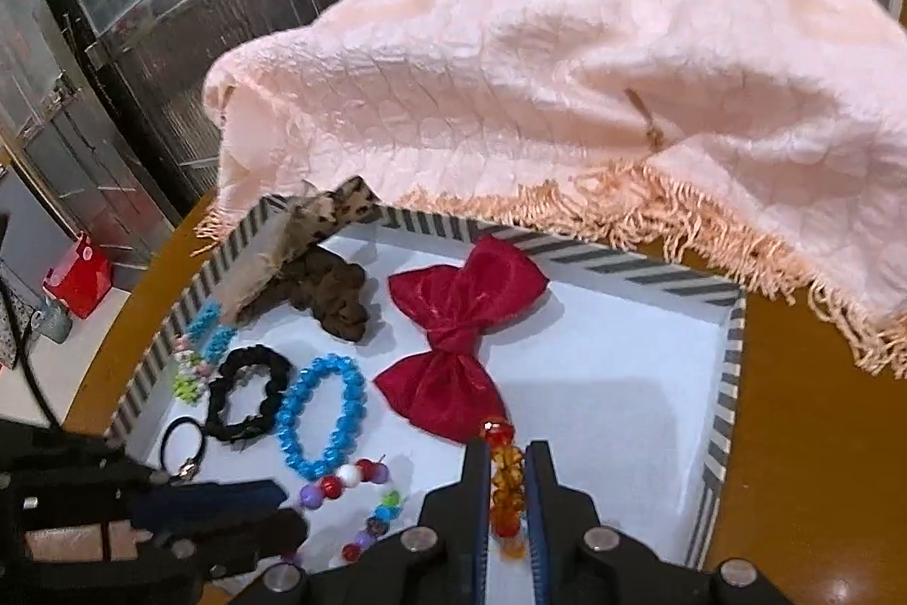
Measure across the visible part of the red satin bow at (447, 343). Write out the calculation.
Physical size ≈ 10.5 cm
Edges: (420, 427), (482, 236)
Apparent size = √((482 - 420)² + (427 - 236)²) = 201 px
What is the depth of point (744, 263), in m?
0.240
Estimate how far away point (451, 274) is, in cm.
23.8
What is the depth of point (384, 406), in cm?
22.5
